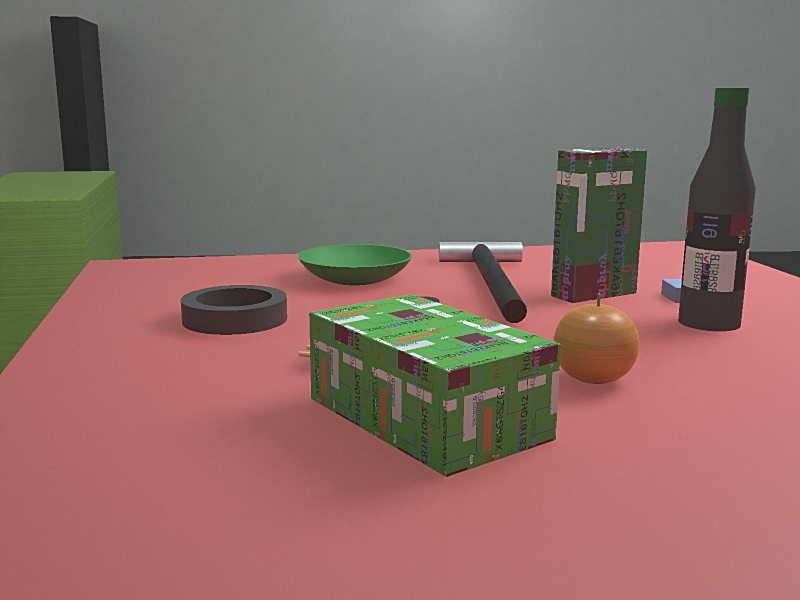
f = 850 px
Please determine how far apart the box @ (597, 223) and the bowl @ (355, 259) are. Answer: 0.320m.
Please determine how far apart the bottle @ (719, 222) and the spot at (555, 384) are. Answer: 0.339m.
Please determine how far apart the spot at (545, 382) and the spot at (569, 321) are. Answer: 0.126m.
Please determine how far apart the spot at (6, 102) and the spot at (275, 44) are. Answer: 1.302m.
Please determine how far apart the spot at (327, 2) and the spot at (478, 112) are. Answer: 0.886m.
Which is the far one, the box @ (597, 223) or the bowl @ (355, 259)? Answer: The bowl.
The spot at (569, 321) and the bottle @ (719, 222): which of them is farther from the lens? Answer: The bottle @ (719, 222).
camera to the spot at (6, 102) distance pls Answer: 4.045m.
